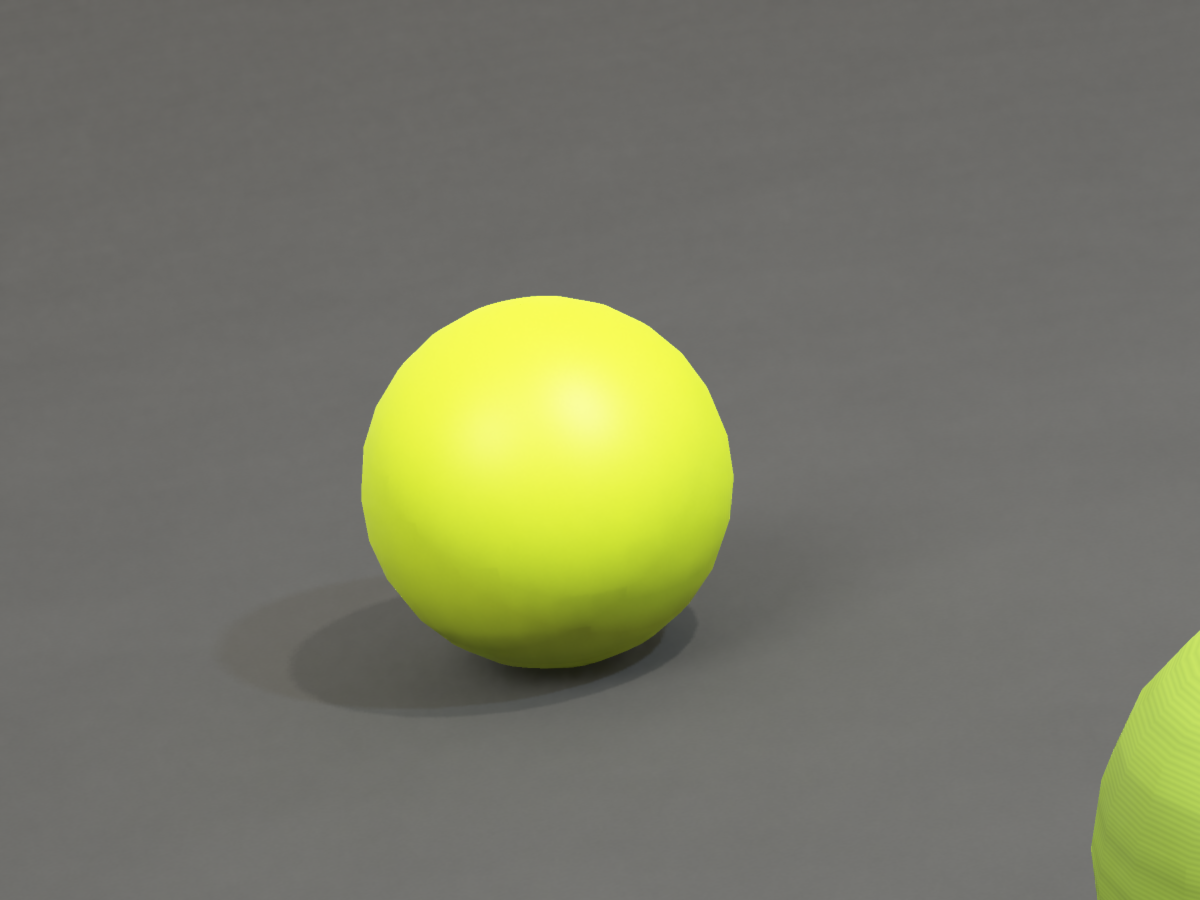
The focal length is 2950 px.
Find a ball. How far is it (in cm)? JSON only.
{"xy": [546, 482], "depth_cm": 49.6}
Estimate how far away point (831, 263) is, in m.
0.81
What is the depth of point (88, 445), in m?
0.75
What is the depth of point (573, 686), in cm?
52.4
